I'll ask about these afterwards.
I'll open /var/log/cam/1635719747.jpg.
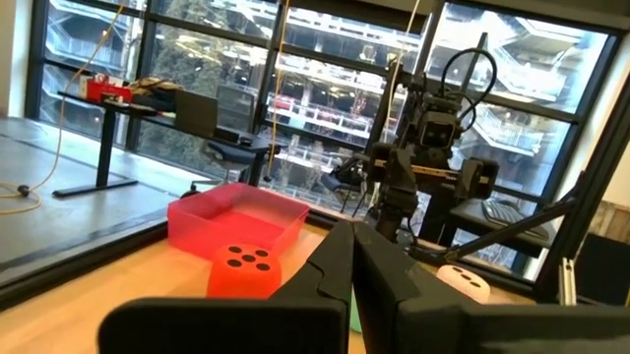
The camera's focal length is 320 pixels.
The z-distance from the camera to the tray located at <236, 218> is 0.67 m.
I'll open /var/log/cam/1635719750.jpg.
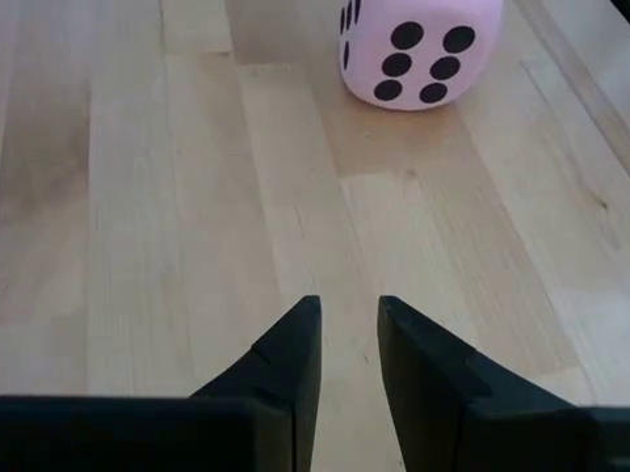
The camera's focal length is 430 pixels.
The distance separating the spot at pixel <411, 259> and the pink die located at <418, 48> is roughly 0.11 m.
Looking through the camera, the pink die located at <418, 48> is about 0.23 m away.
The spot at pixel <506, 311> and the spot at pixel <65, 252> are 0.22 m apart.
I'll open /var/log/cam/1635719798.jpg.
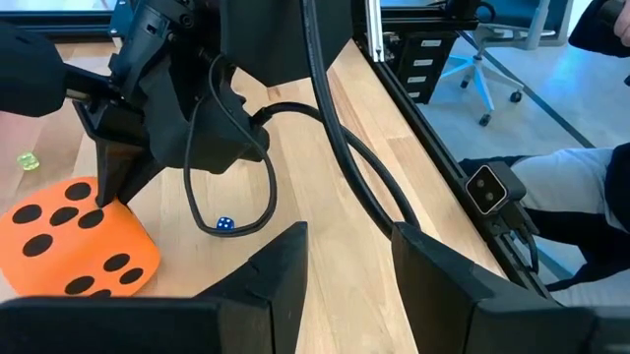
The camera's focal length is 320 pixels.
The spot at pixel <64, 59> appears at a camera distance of 0.46 m.
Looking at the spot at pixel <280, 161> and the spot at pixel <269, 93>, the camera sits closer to the spot at pixel <280, 161>.
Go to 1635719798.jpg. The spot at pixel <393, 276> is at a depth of 0.32 m.
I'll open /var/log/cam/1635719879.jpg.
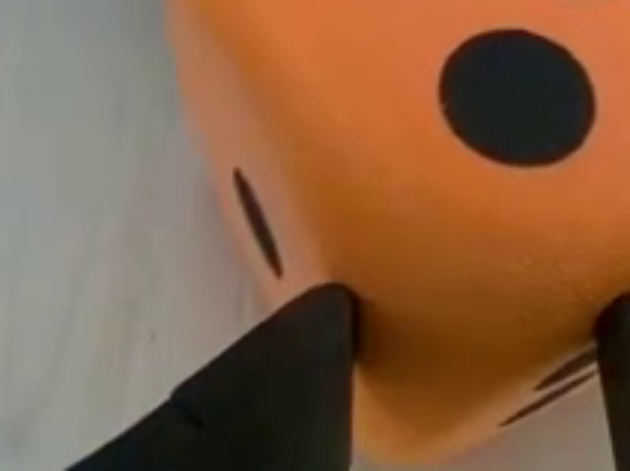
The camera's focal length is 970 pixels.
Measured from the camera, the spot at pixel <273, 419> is 0.07 m away.
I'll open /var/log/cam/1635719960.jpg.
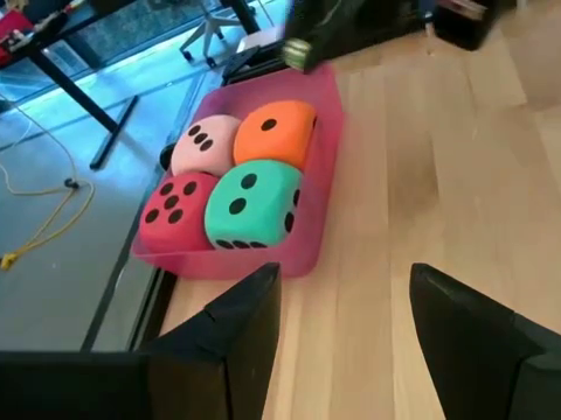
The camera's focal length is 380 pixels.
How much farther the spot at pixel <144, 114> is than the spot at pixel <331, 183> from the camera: 2.32 m.
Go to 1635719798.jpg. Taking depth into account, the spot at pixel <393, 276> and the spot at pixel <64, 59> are 0.54 m apart.
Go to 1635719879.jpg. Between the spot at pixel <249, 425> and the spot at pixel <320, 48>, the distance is 0.05 m.
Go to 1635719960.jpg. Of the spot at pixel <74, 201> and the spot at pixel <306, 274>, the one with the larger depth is the spot at pixel <74, 201>.
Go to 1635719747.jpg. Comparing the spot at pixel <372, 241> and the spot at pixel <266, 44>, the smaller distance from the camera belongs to the spot at pixel <372, 241>.
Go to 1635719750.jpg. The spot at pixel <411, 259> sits 0.23 m from the camera.
